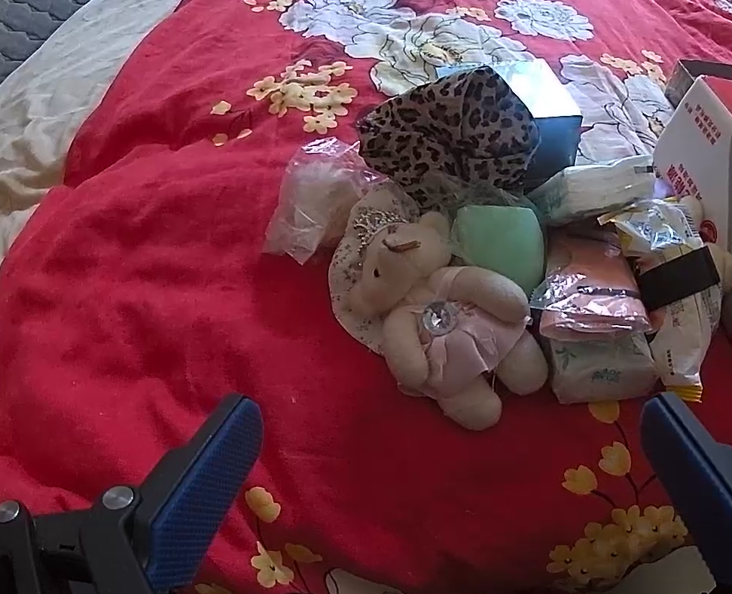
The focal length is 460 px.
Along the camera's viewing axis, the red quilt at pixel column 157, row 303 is 25.0 cm out.
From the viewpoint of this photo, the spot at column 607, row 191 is 18.8 cm away.
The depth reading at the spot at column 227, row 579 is 17.8 cm.
